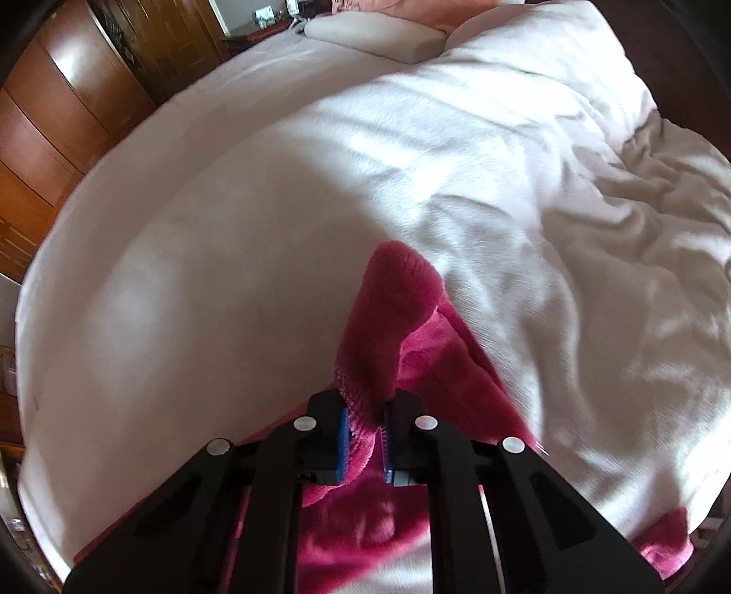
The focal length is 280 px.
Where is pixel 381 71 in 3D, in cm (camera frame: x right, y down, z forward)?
(4.4, -55.8, 50.6)

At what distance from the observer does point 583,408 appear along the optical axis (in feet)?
0.402

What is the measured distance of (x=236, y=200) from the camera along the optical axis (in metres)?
0.191

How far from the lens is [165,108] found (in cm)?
62.6

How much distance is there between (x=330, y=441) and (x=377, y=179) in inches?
6.96

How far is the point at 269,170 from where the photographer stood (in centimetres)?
19.7

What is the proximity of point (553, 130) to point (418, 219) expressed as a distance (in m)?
0.206

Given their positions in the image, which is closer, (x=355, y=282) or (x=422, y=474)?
(x=422, y=474)

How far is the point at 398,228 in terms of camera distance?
0.583 feet

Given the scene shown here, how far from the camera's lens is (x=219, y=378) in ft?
0.505

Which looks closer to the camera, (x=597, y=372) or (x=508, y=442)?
(x=508, y=442)

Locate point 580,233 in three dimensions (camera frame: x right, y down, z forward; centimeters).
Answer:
(17.6, -5.7, 17.3)

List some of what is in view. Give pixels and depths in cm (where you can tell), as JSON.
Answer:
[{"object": "wooden wardrobe", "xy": [60, 105]}, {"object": "blanket", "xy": [228, 228], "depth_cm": 18.5}, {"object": "pants", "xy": [389, 311]}, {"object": "flat white pillow", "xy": [375, 34]}]

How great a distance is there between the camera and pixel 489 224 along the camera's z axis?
180 millimetres

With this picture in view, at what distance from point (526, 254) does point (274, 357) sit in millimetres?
179

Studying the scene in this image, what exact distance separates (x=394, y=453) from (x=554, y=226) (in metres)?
0.207

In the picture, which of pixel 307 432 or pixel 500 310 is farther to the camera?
pixel 500 310

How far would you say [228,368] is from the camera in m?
0.156
